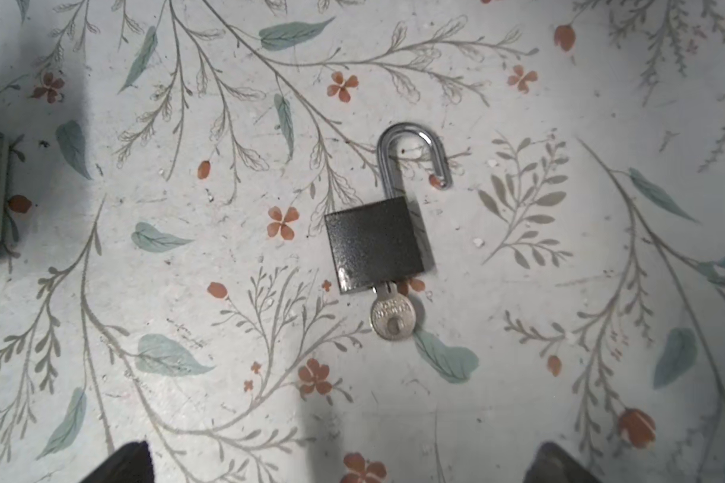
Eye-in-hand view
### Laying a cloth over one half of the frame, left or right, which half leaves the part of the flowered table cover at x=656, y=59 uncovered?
left

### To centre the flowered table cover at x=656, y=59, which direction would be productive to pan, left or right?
right

